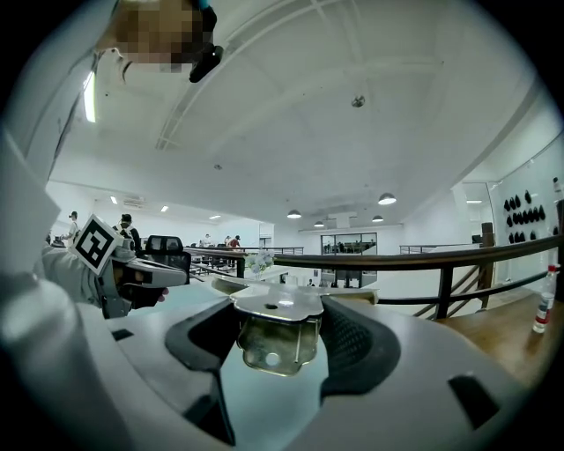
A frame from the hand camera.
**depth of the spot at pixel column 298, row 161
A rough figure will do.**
10 ft

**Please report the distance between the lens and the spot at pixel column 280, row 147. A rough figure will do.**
9 ft

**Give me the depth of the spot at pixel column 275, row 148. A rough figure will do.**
9 ft

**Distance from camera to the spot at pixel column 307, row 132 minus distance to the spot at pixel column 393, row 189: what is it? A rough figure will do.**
-5 ft

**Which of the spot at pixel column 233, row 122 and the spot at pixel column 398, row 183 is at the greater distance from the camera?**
the spot at pixel column 398, row 183

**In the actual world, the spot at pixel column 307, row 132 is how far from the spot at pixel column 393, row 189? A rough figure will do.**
12 ft

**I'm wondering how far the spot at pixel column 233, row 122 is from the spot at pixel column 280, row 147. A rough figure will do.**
4 ft

